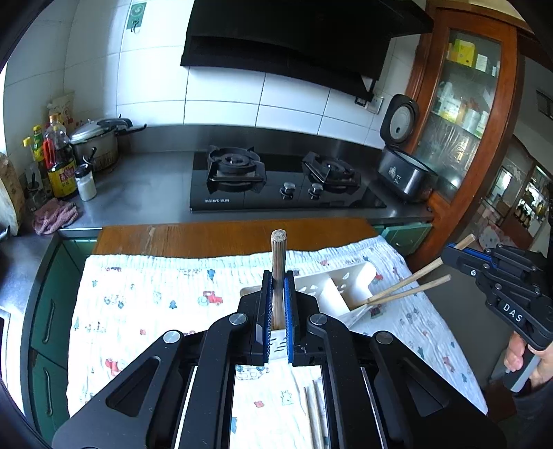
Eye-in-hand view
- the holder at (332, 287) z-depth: 10.7 in
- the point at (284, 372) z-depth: 10.6 in
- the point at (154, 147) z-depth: 30.6 in
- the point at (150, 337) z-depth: 10.2 in
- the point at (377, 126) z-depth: 42.5 in
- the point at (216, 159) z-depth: 28.0 in
